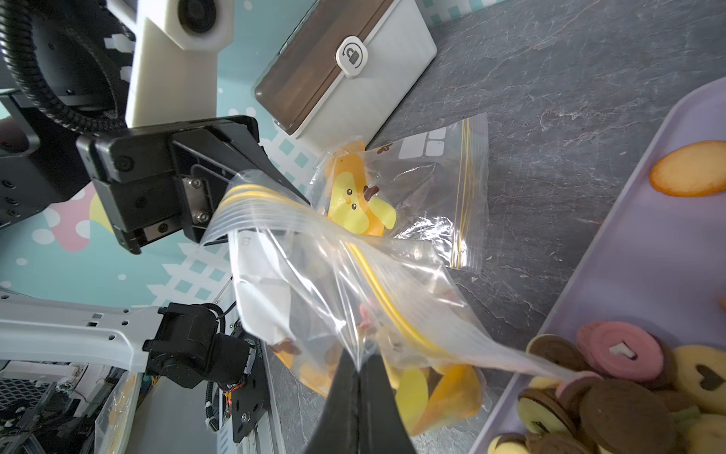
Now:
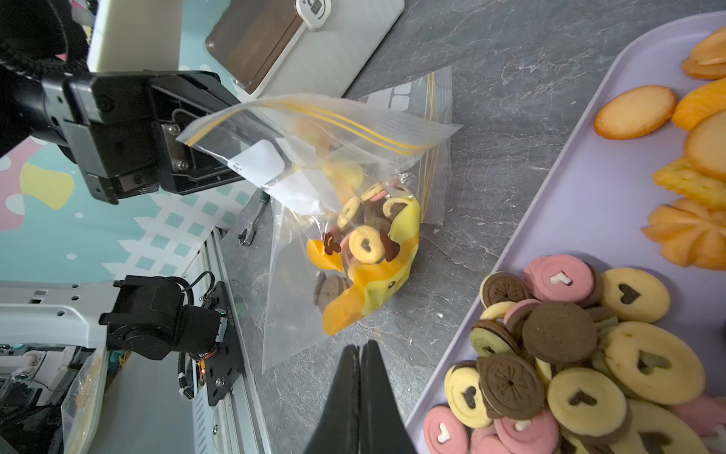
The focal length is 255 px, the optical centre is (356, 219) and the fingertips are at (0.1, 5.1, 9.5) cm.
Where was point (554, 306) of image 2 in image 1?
[618, 385]
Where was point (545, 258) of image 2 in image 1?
[601, 324]
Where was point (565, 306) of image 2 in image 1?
[631, 388]
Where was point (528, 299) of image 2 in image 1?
[584, 371]
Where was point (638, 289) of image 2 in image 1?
[720, 374]
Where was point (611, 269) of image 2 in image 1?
[685, 345]
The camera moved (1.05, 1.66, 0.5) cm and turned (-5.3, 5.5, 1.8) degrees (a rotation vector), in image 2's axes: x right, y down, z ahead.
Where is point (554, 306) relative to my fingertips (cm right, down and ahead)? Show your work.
Same point in image 1: (618, 385)
Lens distortion: small, but non-square pixels can throw off triangulation
Depth by eye ≈ 14.4 cm
Right of the camera ≈ 11.2 cm
Down from the camera ≈ 4.6 cm
From the fingertips = (right, down, depth) − fingertips = (11.2, 4.6, 14.4) − (0.1, 5.1, 9.5) = (11.1, -0.5, 4.9) cm
Between the fingers? no
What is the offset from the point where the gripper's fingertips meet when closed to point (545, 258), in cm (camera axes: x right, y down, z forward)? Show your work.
Same point in image 1: (601, 324)
Lens distortion: small, but non-square pixels can throw off triangulation
Depth by eye ≈ 18.2 cm
Right of the camera ≈ 13.5 cm
Down from the camera ≈ 2.6 cm
From the fingertips = (right, down, depth) − fingertips = (13.5, 2.6, 18.2) − (0.1, 5.1, 9.5) = (13.4, -2.5, 8.7) cm
Between the fingers? no
